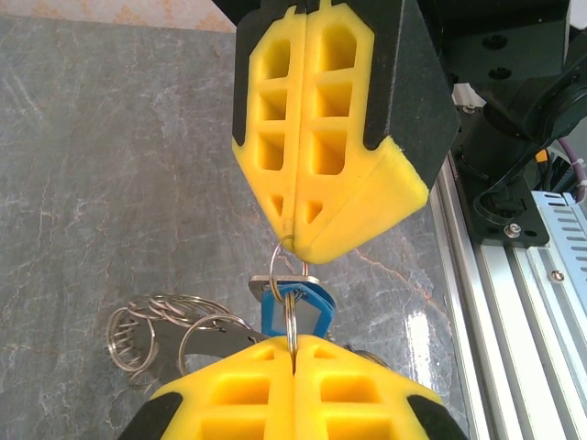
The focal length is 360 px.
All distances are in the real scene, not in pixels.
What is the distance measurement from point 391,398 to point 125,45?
58.6cm

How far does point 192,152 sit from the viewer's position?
0.385 m

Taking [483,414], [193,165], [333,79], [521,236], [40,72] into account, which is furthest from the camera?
[40,72]

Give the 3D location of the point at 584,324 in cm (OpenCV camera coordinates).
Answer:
(23.6, 8.2, 28.5)

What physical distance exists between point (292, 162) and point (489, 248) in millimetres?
296

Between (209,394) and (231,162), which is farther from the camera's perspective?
(231,162)

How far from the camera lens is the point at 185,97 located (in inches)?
17.42

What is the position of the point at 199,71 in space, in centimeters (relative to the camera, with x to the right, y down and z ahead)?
(-11.9, -20.0, 47.8)

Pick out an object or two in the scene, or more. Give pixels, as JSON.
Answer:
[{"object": "keyring", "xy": [147, 321]}]

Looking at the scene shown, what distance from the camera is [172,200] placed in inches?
13.60

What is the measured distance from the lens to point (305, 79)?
3.57 inches

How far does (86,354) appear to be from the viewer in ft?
0.845

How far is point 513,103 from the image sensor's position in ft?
0.932

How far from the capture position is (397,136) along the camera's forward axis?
0.265ft

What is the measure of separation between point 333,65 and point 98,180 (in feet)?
1.094

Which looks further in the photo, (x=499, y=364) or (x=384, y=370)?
(x=499, y=364)

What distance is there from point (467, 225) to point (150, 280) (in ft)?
0.945

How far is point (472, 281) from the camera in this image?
12.01 inches
